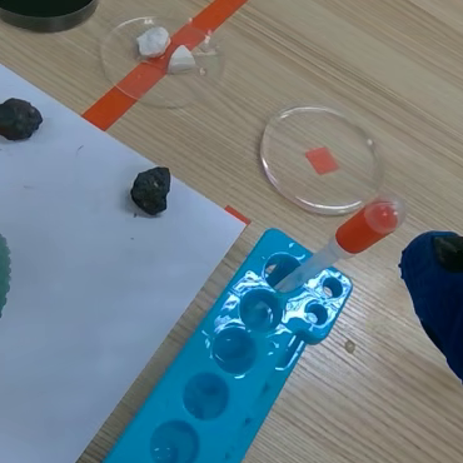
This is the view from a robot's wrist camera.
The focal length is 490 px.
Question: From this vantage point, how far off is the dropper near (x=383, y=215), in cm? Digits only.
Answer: 15.0

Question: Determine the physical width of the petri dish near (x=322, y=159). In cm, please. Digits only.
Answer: 9.3

